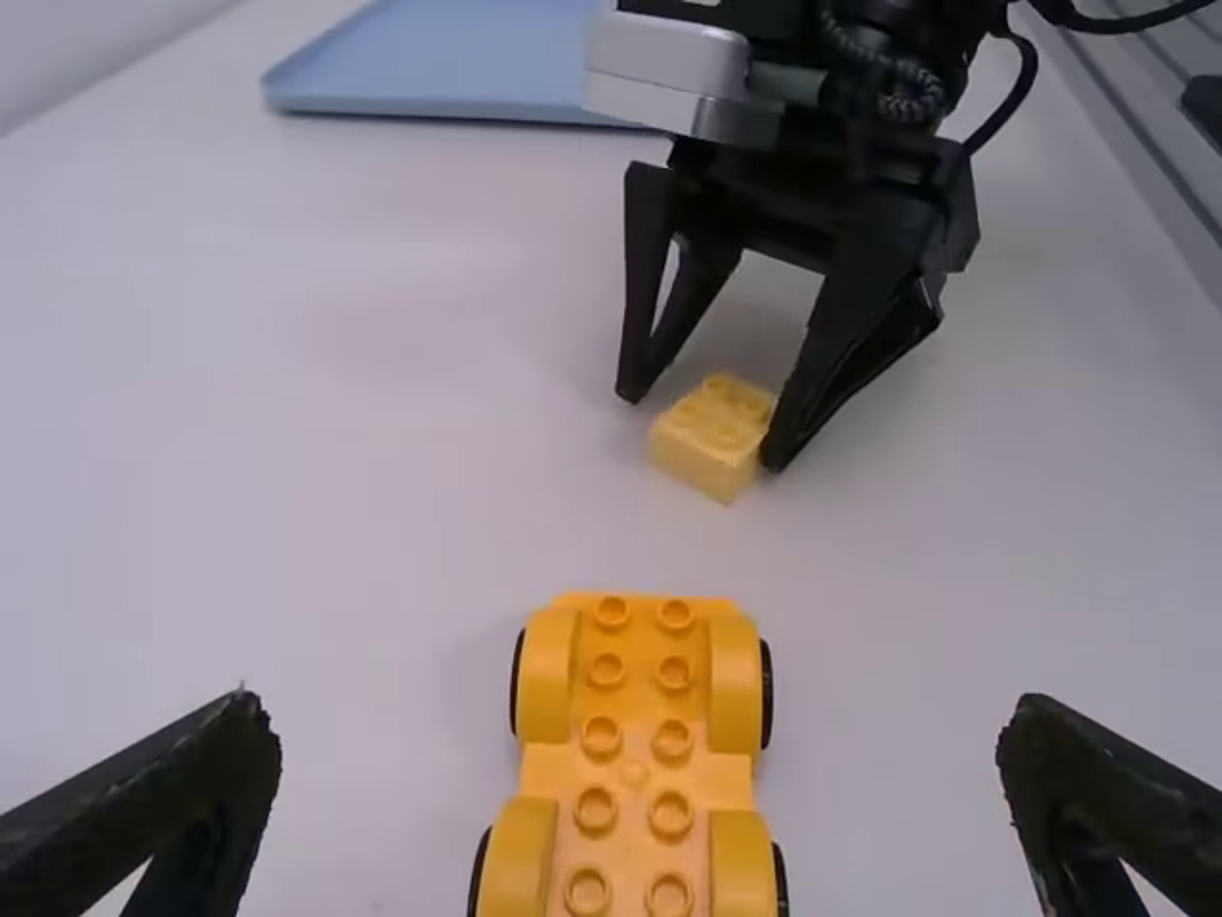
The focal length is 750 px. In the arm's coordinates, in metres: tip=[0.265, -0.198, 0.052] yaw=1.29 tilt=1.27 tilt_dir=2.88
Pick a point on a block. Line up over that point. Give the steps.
Block: pixel (707, 440)
Spot straight below the gripper: (656, 902)
Error right in the picture ≈ 0.020 m
Error up in the picture ≈ 0.136 m
Picture right, in the arm's axes = (cos(yaw), sin(yaw)) = (cos(1.29), sin(1.29)) = (0.277, 0.961)
Picture up, in the arm's axes = (-sin(yaw), cos(yaw)) = (-0.961, 0.277)
Move = error right × picture right + error up × picture up = 0.020 × (0.277, 0.961) + 0.136 × (-0.961, 0.277) = (-0.125, 0.057) m
Goal = tip + move = (0.265, -0.198) + (-0.125, 0.057) = (0.140, -0.141) m
Length of the move = √((-0.125)² + 0.057²) = 0.137 m
Lined up before the move (within 0.02 m)? 0.137 ≥ 0.02, so no
